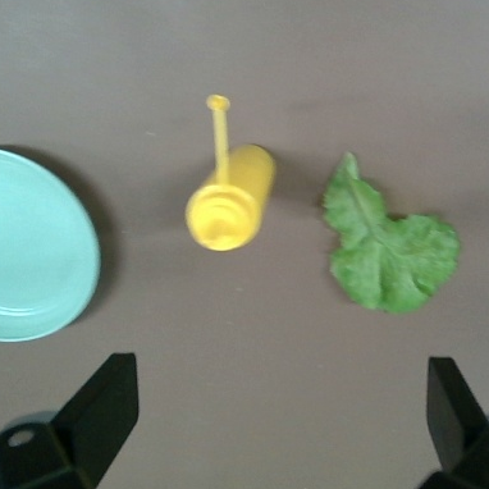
**Question:** Forward gap along the approach axis between gripper tips and the ruffled green lettuce leaf in inches?
**Answer:** 12.3

**Question:** Is the yellow squeeze bottle positioned to the left or right of the gripper in this frame?
**Answer:** left

**Question:** Is the gripper more to the left than the ruffled green lettuce leaf is? Answer yes or no.
**Answer:** yes

**Question:** In this camera frame, is the yellow squeeze bottle above or below where the gripper is pointing, i.e. should it move up or down?
**Answer:** up

**Question:** What's the remaining forward stroke to the yellow squeeze bottle in inches?
**Answer:** 6.5

